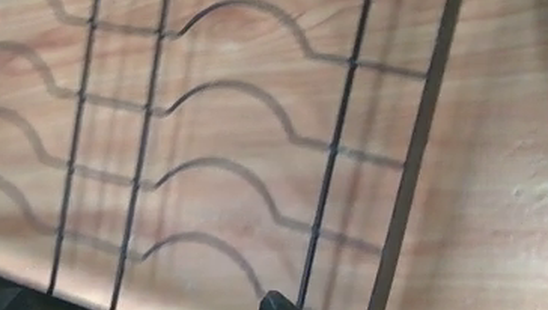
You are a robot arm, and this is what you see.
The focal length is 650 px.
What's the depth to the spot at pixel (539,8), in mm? 280mm
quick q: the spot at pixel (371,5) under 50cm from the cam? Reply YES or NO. YES
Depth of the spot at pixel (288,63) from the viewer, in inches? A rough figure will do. 12in
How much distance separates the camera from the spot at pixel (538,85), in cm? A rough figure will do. 28cm
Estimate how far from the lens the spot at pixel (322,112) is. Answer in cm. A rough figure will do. 30cm
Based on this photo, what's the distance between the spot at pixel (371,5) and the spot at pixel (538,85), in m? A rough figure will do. 0.07m
